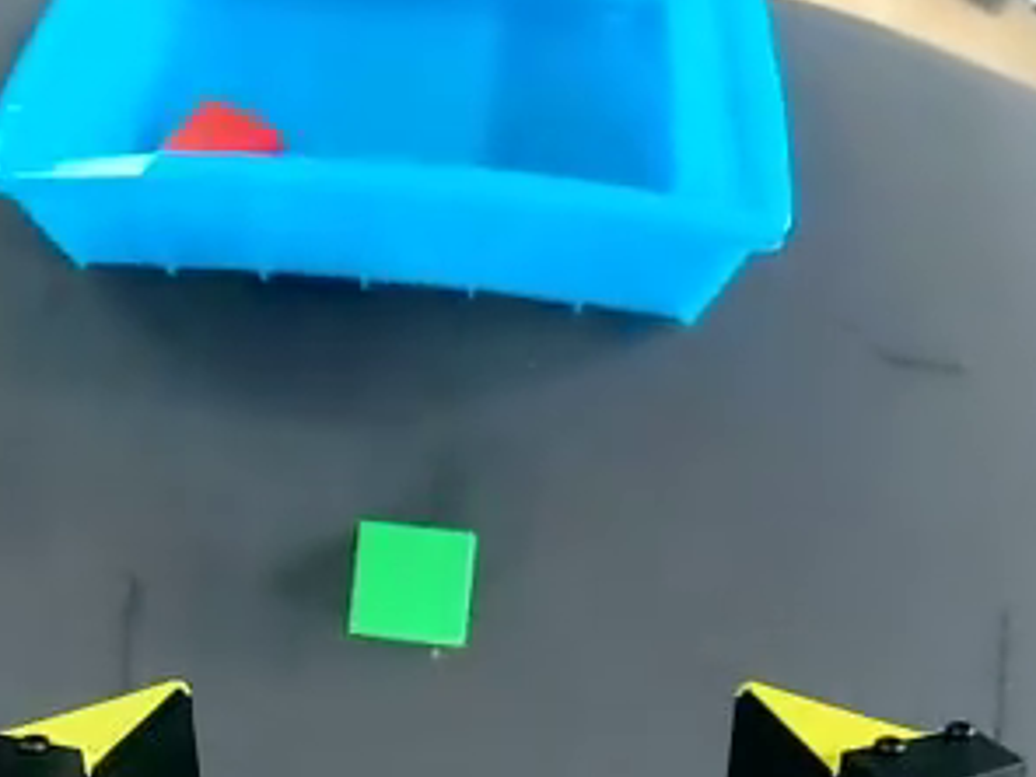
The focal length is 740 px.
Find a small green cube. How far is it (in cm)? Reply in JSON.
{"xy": [414, 572], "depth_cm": 18.8}
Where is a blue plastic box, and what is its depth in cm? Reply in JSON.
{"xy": [502, 47], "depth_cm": 26.0}
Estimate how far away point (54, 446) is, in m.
0.218
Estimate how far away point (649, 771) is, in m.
0.203
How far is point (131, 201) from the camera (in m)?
0.182
